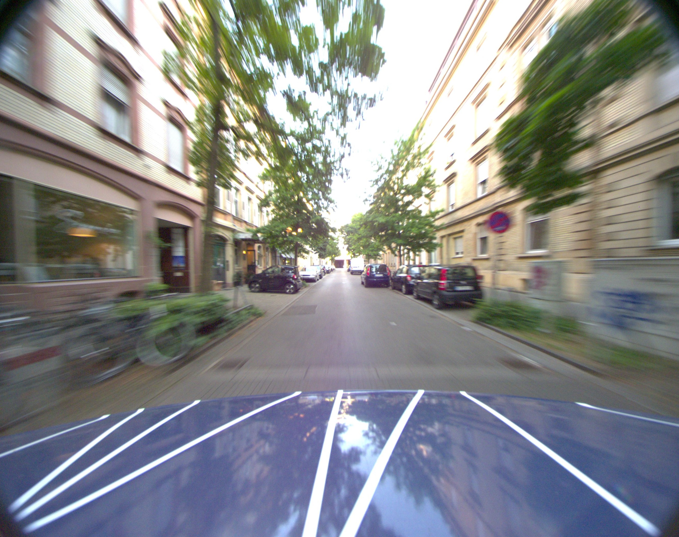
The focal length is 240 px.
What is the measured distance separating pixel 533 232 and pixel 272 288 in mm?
12382

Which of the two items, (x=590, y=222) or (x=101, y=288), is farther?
(x=590, y=222)

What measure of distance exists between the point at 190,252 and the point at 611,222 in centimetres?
1586

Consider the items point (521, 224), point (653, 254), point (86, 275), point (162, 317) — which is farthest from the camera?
point (521, 224)

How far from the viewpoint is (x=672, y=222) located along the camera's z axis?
7.08 metres

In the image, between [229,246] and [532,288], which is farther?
[229,246]

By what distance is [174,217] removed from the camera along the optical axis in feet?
34.3

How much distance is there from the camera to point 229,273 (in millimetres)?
14626

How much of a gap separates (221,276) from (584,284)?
15398mm

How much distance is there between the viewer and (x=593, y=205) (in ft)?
24.4

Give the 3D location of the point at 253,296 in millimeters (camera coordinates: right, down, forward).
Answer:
(-4503, 1288, 12363)

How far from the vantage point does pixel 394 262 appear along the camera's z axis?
120 ft

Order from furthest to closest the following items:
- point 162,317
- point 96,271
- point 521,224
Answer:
point 521,224, point 96,271, point 162,317

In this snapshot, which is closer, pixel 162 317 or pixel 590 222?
pixel 162 317

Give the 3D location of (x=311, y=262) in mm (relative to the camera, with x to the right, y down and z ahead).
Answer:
(-6537, -2020, 52962)

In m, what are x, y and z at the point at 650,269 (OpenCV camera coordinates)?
(4.92, -0.02, 3.79)

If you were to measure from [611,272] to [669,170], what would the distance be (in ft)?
13.4

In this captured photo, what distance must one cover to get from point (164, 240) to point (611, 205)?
1700cm

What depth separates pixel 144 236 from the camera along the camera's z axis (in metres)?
8.49

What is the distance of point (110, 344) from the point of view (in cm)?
334

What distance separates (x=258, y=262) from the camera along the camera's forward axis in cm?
2087

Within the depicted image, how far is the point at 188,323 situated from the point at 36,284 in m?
4.92

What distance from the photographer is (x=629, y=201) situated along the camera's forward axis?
6.48m
